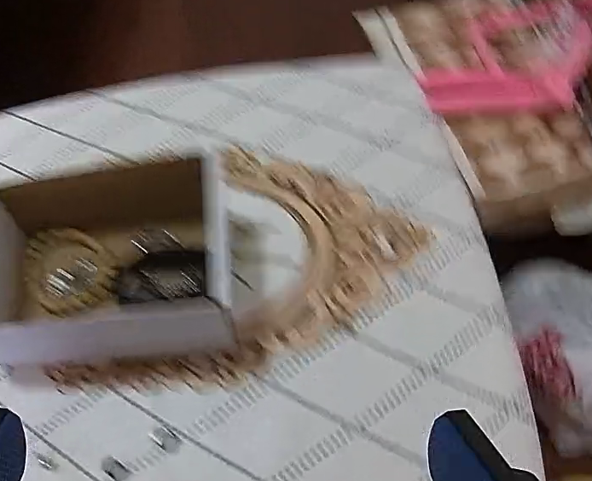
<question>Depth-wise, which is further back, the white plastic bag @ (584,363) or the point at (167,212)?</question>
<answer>white plastic bag @ (584,363)</answer>
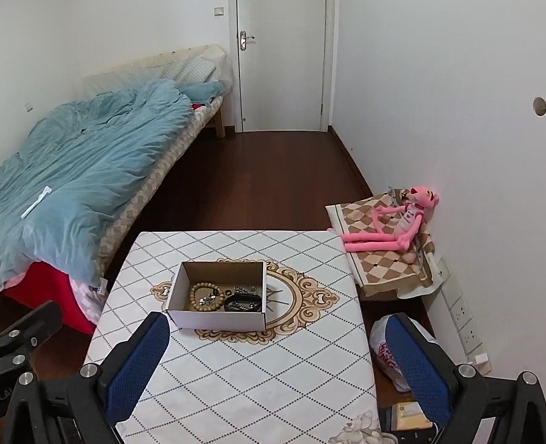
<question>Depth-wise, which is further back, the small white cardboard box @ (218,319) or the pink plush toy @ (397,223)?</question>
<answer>pink plush toy</answer>
